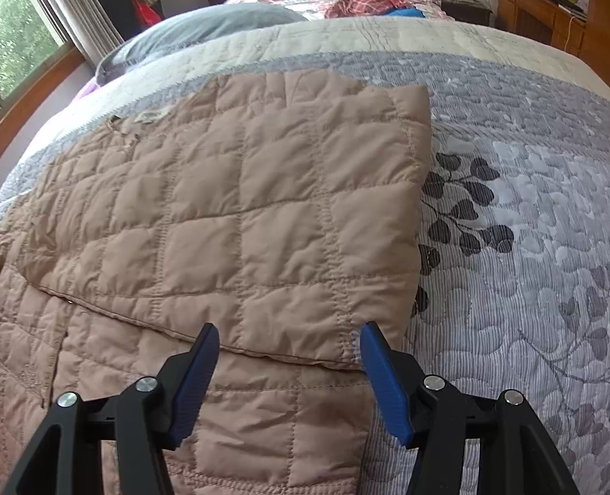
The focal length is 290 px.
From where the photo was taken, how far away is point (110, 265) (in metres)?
0.178

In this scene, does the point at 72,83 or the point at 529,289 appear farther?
the point at 72,83

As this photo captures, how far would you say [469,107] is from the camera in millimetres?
218

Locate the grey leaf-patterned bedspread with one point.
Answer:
(549, 238)

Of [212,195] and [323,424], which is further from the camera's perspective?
[212,195]

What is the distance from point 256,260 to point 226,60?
378mm

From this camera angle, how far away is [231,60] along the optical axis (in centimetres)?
36.1

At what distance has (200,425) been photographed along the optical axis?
0.124 metres

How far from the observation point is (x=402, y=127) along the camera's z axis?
0.163 meters

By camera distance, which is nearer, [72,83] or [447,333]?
[447,333]

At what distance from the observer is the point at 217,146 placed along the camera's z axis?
0.653ft

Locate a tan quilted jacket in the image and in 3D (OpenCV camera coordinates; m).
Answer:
(243, 224), at (-0.035, -0.013, 0.162)

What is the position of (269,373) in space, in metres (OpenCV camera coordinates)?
(-0.017, 0.063, 0.133)

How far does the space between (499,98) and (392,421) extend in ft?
1.019

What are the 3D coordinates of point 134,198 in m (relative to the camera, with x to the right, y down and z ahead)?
(-0.135, -0.040, 0.200)

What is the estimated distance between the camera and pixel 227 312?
5.69 inches

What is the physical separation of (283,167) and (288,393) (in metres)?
0.128

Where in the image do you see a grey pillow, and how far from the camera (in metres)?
(205, 31), 0.647 metres

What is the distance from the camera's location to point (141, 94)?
392 millimetres

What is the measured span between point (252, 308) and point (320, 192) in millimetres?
73
